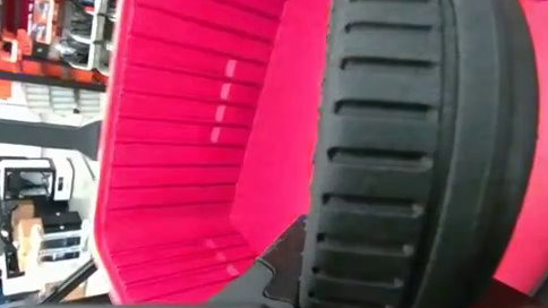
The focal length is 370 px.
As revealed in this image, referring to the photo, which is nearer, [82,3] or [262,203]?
[262,203]

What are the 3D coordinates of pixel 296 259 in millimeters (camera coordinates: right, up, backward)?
(5, -21, -73)

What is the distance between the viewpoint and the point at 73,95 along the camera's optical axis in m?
2.608

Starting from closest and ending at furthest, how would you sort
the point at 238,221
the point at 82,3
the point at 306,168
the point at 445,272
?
the point at 445,272
the point at 306,168
the point at 238,221
the point at 82,3

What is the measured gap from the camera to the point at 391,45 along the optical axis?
0.054 metres

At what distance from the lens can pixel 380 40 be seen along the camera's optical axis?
5.5 cm

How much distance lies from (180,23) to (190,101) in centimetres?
9.7

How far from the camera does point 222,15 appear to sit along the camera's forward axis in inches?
18.10

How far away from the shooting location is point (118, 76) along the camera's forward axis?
0.436 m

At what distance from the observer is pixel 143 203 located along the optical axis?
508 millimetres

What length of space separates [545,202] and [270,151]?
341 mm

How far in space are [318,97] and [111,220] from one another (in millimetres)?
308

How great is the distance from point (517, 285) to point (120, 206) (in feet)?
1.479

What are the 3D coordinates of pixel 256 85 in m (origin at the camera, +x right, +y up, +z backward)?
(-0.023, 0.096, -0.525)

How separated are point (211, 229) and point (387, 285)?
529 millimetres

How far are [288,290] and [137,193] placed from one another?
18.61 inches

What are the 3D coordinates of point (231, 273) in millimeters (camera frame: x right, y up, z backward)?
(-56, -163, -500)

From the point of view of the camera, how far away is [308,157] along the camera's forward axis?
18.01 inches

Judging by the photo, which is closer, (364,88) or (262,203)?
(364,88)

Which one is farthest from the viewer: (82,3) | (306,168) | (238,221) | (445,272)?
(82,3)

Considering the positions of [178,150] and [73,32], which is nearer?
[178,150]

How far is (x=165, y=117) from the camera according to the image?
0.477m

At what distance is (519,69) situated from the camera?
0.052 metres
